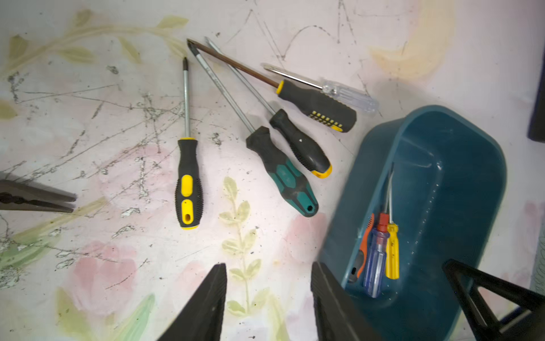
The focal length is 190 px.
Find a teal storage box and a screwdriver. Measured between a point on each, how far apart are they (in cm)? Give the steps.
Teal storage box: pixel (445, 157), depth ≈ 25.0 cm
Screwdriver: pixel (292, 183), depth ≈ 19.6 cm
Offset across the image ≈ 21.0 cm
Depth offset = 25.0 - 19.6 = 5.4 cm
Distance = sqrt(offset across the image^2 + depth offset^2) = sqrt(21.0^2 + 5.4^2) = 21.7 cm
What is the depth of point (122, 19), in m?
0.179
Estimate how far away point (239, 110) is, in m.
0.201
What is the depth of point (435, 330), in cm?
23.0
